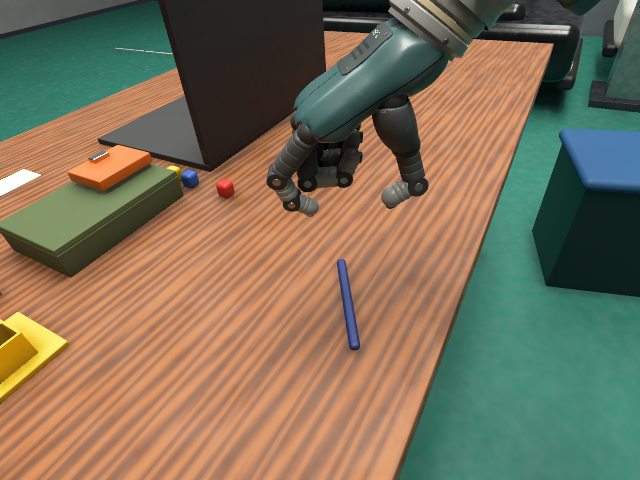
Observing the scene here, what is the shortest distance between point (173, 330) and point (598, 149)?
144.8 centimetres

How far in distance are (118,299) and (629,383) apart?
140.2 cm

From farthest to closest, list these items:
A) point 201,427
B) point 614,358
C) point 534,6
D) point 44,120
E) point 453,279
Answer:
point 44,120 → point 534,6 → point 614,358 → point 453,279 → point 201,427

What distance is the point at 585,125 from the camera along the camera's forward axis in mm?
2479

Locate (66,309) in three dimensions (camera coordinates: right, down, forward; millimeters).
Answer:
(-317, 87, 499)

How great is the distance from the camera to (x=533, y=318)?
1388 millimetres

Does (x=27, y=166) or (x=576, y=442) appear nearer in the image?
(x=27, y=166)

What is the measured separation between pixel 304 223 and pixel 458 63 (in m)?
0.826

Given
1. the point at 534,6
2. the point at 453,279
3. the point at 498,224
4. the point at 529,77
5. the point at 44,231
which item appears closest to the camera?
the point at 453,279

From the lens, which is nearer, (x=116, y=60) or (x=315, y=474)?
(x=315, y=474)

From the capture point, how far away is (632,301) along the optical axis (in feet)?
4.645

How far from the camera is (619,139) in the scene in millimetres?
1364

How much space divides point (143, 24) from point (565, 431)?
691.8 centimetres

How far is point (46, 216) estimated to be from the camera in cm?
57.4

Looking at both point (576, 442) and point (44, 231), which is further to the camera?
point (576, 442)

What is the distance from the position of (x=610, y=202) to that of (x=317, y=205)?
1282mm

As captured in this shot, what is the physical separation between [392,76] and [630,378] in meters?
1.398

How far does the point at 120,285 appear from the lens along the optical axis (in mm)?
526

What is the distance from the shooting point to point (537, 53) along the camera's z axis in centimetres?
115.6

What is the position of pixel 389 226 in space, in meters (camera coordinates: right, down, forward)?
(0.102, -0.020, 0.584)

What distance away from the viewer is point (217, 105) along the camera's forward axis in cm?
70.9

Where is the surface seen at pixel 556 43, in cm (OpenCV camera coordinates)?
(136.1, -113.1, 229.6)

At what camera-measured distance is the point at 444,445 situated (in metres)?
1.086
